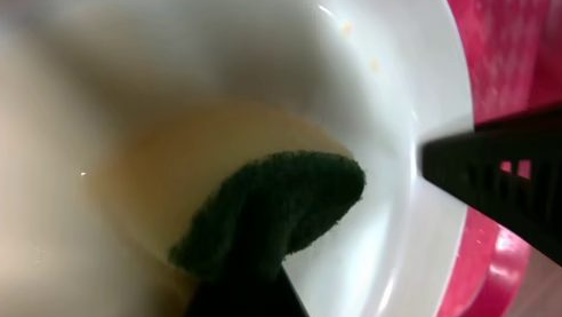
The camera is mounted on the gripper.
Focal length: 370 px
the spot at 155,26 z-depth (millimeters) = 78
camera proximity the spot at 390,166 vs the spot at 318,137 = spot at 318,137
sensor-to-spot at 417,173 distance (millimeters) = 150
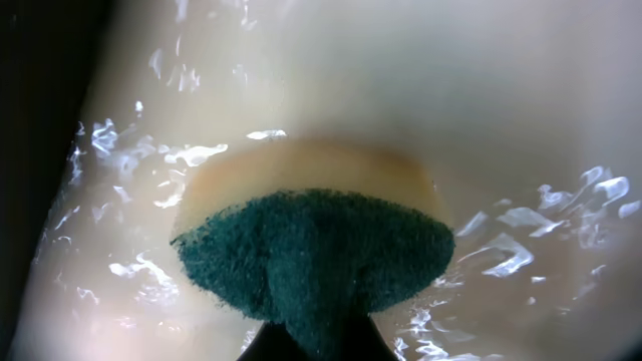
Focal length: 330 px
the spot at 95,54 z-depth (millimeters) = 70
sensor-to-spot at 439,29 distance (millimeters) = 70
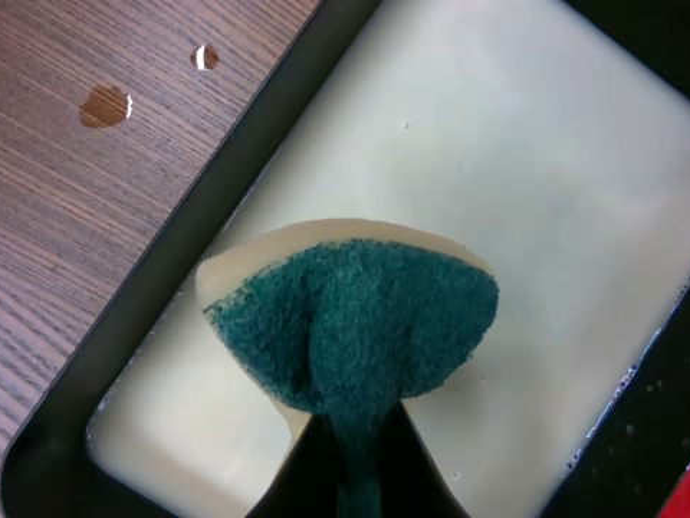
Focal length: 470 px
the spot at 538,241 z-depth (millimeters) = 188
sensor-to-spot at 279,446 distance (millimeters) = 186
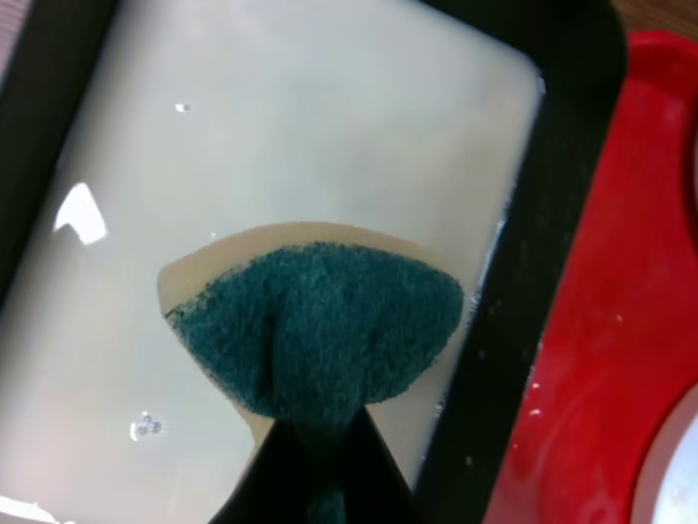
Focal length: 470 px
the spot at 688,198 z-depth (millimeters) = 230
sensor-to-spot at 231,185 distance (millimeters) = 181
